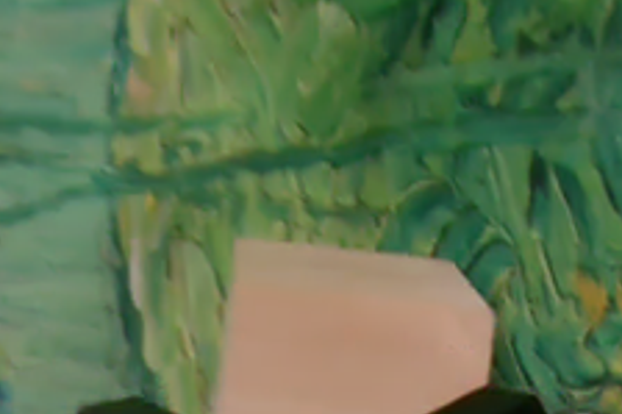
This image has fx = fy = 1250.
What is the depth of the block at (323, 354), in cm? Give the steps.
True size ≈ 5.9 cm
Endpoints: (225, 344), (488, 372)
Apparent size = √((488 − 225)² + (372 − 344)²) = 264 px
Distance from the camera = focal length × true size / apparent size = 1250 × 5.9 / 264 = 27.9 cm
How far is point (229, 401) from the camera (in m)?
0.273
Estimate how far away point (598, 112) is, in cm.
34.4
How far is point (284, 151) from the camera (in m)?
0.336
